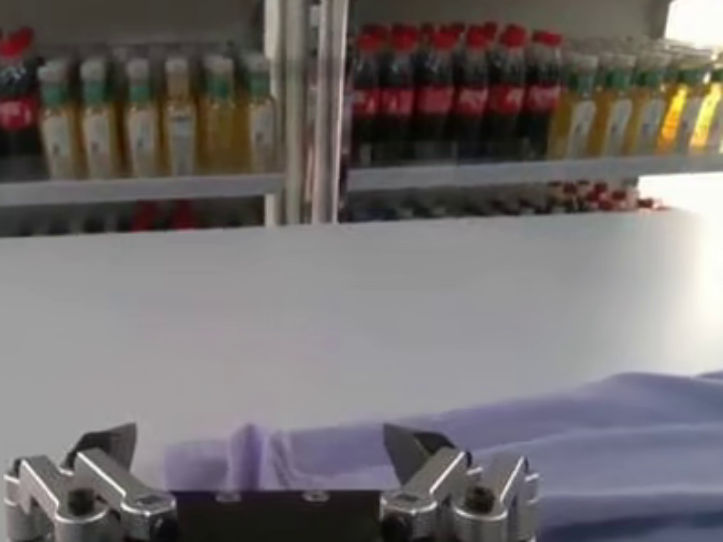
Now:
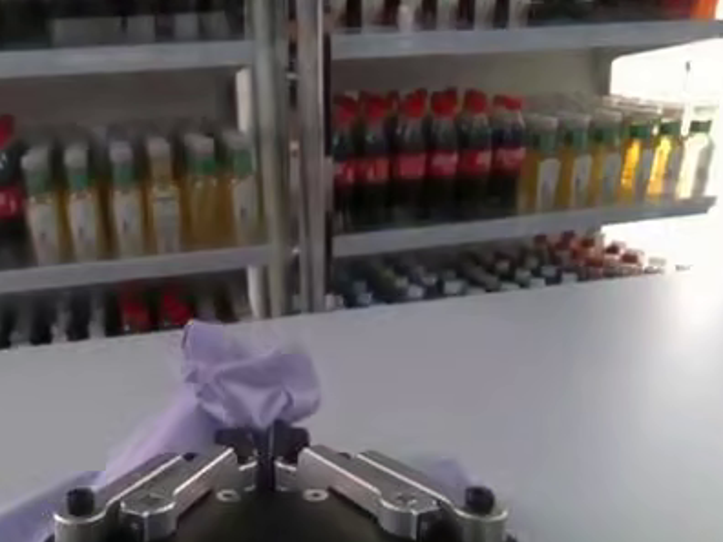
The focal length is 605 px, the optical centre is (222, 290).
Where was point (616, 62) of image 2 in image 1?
[675, 3]
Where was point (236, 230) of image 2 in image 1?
[251, 156]
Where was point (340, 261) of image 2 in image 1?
[356, 196]
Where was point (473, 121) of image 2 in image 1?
[508, 56]
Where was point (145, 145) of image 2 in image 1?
[163, 62]
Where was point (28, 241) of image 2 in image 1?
[42, 154]
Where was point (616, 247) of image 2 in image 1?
[650, 201]
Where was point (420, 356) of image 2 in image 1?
[408, 273]
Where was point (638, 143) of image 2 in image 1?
[685, 89]
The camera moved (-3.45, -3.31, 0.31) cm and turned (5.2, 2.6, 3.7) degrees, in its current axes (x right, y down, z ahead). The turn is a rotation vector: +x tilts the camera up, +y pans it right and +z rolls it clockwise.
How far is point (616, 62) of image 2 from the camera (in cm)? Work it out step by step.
Match in image 1: (675, 3)
Lens distortion: small
With the camera's turn undone = (675, 3) rotated by (-5.2, -2.6, -3.7) degrees = (601, 50)
Shift in x = 601 - 616 = -15 px
Pixels from centre = 601 - 222 = 379 px
Depth = (focal length · move right - pixels from centre · move ahead) / shift = (605 · (-3.45) - 379 · 0.31) / (-15) = (-2087.25 - 117.49) / (-15) = -2204.74 / (-15) = 147.0 cm
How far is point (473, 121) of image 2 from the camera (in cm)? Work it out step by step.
Match in image 1: (508, 56)
Lens distortion: small
With the camera's turn undone = (508, 56) rotated by (-5.2, -2.6, -3.7) degrees = (454, 105)
Shift in x = 454 - 473 = -19 px
Pixels from centre = 454 - 222 = 232 px
Depth = (focal length · move right - pixels from centre · move ahead) / shift = (605 · (-3.45) - 232 · 0.31) / (-19) = (-2087.25 - 71.92) / (-19) = -2159.17 / (-19) = 113.6 cm
